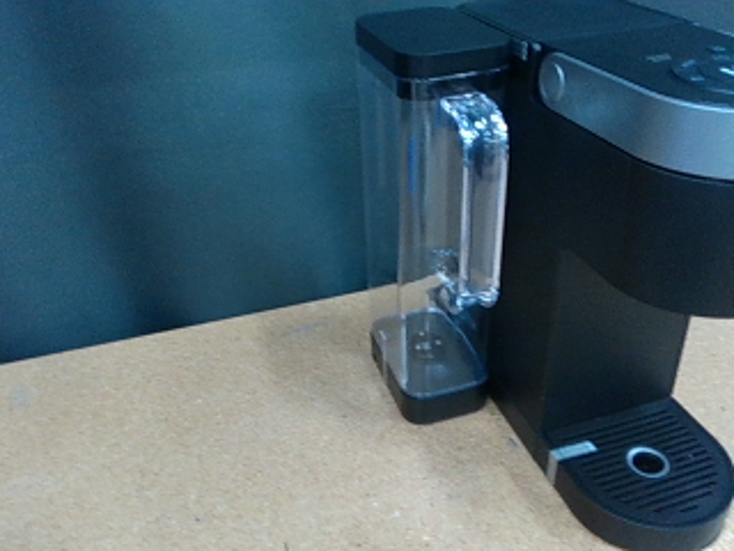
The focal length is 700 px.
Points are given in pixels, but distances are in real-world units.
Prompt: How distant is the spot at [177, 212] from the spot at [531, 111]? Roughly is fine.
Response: 36 cm

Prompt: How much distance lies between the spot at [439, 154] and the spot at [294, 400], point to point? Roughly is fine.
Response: 27 cm

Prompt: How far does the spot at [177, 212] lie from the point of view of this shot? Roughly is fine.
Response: 66 cm

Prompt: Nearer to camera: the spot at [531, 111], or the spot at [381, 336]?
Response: the spot at [531, 111]

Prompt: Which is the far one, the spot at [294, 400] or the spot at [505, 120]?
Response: the spot at [294, 400]

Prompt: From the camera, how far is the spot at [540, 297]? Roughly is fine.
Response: 48 cm

